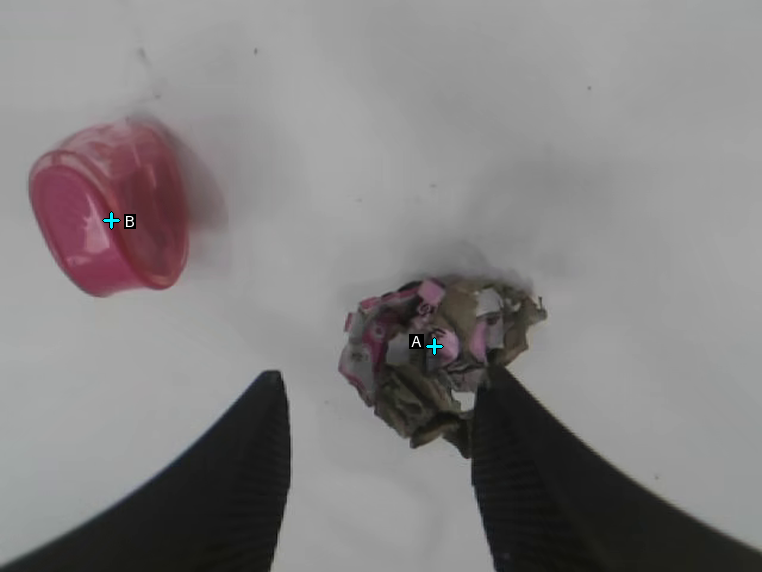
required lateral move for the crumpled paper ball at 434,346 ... Right.
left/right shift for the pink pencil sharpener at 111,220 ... Left 56 mm.
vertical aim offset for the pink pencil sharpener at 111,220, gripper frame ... Up 30 mm.
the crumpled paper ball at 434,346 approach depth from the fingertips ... 28 mm.
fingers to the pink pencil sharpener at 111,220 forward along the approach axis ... 20 mm.
